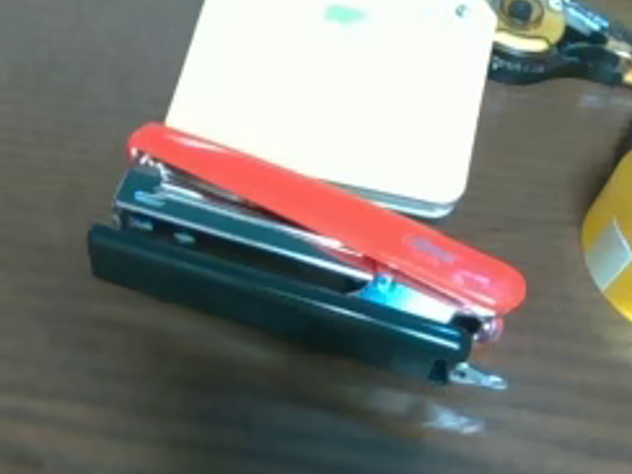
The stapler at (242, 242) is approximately 0.037 metres in width.
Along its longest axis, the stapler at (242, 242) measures 0.097 metres.
